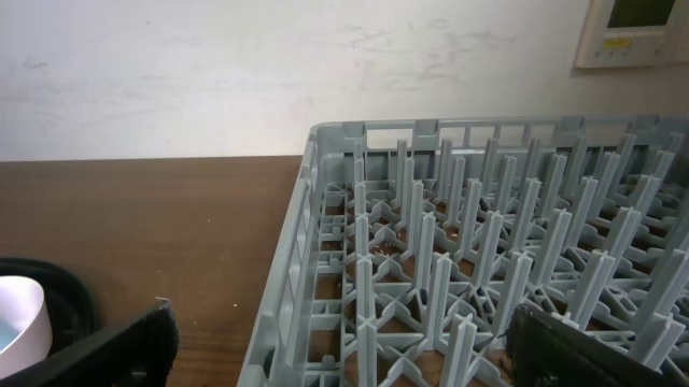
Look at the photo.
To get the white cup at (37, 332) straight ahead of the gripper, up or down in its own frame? down
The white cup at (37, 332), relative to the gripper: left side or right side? left
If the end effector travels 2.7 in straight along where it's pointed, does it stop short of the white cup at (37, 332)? yes
